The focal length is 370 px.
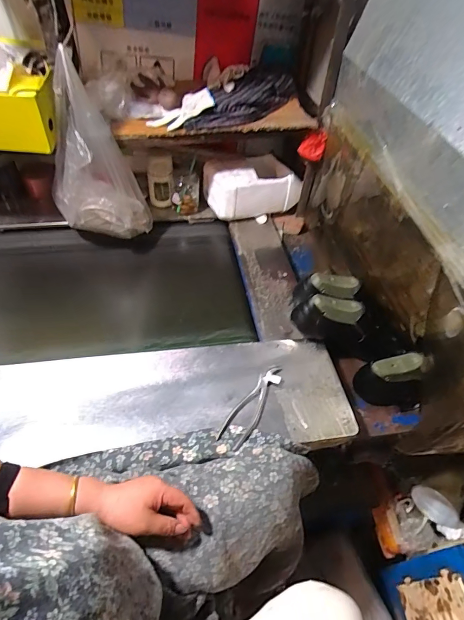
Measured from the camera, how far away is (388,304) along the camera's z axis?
0.960 m

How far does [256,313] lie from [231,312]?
5.9cm

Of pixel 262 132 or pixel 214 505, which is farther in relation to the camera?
pixel 262 132

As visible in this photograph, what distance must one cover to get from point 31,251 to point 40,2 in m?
0.561

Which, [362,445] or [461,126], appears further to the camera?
[362,445]

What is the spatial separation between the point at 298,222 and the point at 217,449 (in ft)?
2.492

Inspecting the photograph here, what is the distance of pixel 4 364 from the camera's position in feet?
2.351

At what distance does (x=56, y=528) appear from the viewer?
0.346 meters

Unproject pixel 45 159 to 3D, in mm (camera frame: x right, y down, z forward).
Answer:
(-520, -418, 1043)

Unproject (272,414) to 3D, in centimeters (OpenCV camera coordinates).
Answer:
(7.6, 19.4, 69.6)

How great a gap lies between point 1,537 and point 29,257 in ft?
2.830

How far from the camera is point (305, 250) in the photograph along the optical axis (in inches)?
43.75

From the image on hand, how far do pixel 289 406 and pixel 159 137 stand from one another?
0.669m

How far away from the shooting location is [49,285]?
101.5 centimetres

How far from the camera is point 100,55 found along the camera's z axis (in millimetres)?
912

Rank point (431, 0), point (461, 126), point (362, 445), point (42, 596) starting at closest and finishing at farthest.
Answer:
point (42, 596) < point (461, 126) < point (431, 0) < point (362, 445)

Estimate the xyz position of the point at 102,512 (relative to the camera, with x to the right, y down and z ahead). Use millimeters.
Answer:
(-162, 252, 466)

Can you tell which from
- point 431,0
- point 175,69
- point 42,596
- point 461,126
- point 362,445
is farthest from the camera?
point 175,69

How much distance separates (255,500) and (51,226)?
0.873m

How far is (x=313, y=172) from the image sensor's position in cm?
104.2

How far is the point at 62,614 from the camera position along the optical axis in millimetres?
264

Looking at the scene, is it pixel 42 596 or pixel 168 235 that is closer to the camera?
pixel 42 596

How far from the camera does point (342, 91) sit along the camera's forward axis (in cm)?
85.9
